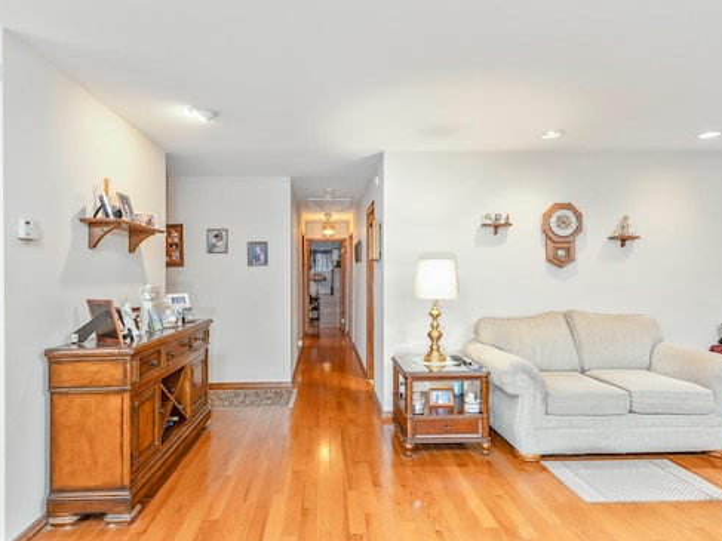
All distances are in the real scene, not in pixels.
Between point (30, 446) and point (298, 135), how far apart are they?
2660 mm

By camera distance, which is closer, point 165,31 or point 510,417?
point 165,31

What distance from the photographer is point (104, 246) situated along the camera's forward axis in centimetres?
294

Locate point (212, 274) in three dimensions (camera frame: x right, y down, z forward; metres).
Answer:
(-1.68, 0.05, 5.09)

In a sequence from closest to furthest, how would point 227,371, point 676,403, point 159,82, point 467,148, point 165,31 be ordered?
point 165,31 < point 159,82 < point 676,403 < point 467,148 < point 227,371

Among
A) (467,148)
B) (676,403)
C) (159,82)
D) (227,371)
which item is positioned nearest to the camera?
(159,82)

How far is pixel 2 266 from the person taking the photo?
6.47 feet

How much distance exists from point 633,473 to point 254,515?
7.80 ft

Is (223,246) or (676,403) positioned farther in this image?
(223,246)

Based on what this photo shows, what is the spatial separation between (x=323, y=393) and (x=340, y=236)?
447 cm

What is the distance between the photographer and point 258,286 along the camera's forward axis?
5.13 meters

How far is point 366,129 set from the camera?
347 centimetres

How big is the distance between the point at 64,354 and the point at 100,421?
38cm

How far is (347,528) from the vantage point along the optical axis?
2246mm

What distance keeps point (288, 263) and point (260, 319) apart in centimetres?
71

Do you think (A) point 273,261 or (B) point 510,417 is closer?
(B) point 510,417

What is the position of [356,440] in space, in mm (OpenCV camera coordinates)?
(-39, 1305, 3471)

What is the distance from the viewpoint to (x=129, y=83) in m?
2.60

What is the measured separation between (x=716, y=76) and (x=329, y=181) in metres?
3.57

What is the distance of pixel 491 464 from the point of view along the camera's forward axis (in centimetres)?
309

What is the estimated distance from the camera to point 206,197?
509cm

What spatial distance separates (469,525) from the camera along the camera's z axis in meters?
2.29

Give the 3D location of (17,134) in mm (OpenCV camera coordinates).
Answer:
(-1607, -636, 2073)
